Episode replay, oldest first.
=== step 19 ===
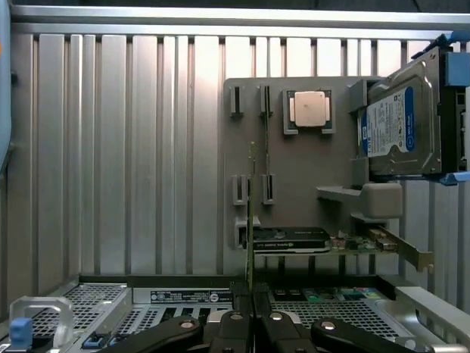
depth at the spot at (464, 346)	22.9 cm
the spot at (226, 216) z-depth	38.2 cm
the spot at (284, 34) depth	38.9 cm
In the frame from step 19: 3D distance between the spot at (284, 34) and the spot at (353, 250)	28.1 cm
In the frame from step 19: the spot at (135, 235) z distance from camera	38.1 cm
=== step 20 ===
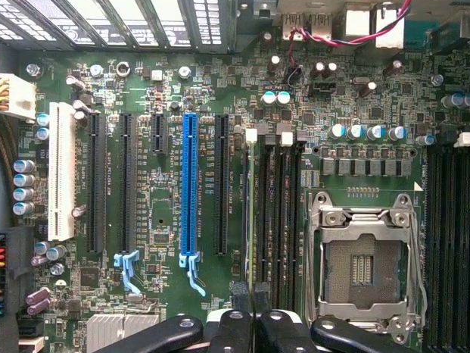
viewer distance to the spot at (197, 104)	20.2 cm
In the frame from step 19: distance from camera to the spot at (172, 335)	9.1 cm
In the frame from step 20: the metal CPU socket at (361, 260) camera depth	20.1 cm
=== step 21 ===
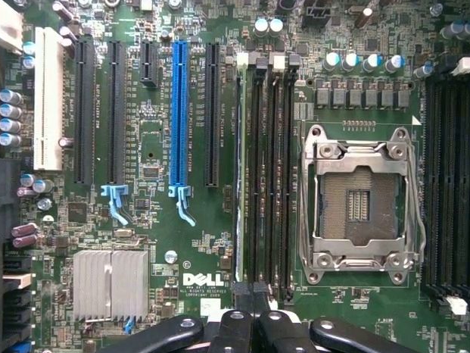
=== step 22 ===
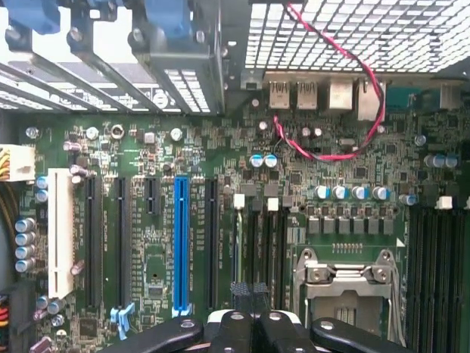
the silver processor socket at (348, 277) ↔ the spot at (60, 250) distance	19.9 cm
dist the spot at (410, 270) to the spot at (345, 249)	5.0 cm
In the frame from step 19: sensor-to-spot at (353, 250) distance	30.8 cm
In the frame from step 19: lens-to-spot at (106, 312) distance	29.2 cm
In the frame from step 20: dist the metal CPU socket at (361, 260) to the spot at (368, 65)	13.4 cm
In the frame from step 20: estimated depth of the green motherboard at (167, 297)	20.0 cm
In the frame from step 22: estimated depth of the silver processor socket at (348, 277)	20.7 cm
